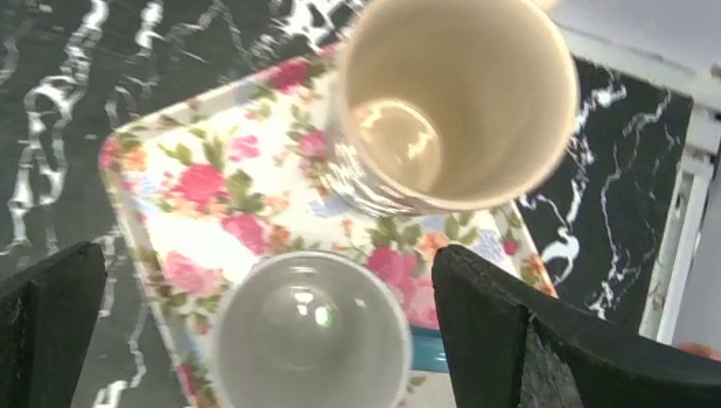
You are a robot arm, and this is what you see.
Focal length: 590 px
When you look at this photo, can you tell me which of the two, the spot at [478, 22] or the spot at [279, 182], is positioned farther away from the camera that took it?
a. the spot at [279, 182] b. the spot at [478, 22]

a. the spot at [279, 182]

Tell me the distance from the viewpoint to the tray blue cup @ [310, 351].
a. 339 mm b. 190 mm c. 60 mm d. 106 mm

a. 339 mm

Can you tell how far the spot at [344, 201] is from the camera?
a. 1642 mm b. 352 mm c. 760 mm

b. 352 mm

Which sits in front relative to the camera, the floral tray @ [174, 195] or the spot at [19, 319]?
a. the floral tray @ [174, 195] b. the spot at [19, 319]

b. the spot at [19, 319]

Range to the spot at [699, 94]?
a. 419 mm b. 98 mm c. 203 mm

a. 419 mm

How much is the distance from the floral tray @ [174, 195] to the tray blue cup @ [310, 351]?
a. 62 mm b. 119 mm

b. 119 mm

